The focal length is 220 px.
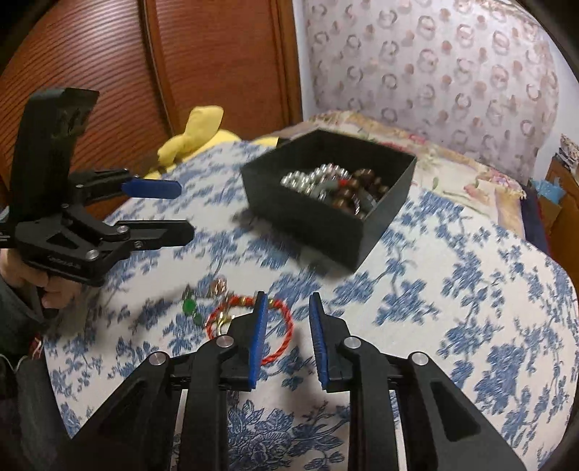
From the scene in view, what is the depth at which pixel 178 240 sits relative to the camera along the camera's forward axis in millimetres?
135

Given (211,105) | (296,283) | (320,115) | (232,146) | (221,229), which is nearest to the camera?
(296,283)

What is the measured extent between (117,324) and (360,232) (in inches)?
8.85

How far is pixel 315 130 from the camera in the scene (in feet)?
0.806

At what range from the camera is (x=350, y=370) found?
0.068m

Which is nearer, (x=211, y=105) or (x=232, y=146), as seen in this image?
(x=232, y=146)

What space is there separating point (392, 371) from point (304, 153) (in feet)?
0.790

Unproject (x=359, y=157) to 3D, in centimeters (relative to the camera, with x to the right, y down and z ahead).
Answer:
(8.1, -9.9, 23.2)

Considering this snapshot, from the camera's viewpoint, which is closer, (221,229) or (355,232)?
(355,232)

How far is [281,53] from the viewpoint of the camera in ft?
2.932

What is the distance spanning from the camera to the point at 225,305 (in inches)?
6.48

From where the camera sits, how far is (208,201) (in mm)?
264

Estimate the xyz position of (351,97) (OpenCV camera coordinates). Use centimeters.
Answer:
(58.4, -135.7, 168.1)

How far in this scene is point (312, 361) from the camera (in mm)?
130

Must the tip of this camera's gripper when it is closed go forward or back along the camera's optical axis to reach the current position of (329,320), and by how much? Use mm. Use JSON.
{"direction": "back", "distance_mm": 32}

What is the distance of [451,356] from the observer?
112 millimetres

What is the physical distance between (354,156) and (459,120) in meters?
1.843

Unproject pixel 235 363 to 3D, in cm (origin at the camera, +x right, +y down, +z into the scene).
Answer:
(-1.8, 4.1, 6.8)

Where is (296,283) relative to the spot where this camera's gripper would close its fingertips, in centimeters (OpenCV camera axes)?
(0.5, -0.6, 4.4)

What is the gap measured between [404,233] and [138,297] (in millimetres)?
264

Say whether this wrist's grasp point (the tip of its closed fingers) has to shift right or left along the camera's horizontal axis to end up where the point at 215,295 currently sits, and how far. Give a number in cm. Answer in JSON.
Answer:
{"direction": "left", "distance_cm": 6.0}

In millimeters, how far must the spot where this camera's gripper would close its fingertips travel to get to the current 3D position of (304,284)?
44

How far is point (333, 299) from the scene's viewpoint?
0.159 meters

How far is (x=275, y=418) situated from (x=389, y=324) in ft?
0.325

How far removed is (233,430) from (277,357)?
0.197ft

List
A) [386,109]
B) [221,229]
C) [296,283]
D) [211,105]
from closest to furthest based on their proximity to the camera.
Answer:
[296,283] < [221,229] < [211,105] < [386,109]

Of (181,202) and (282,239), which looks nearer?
(282,239)
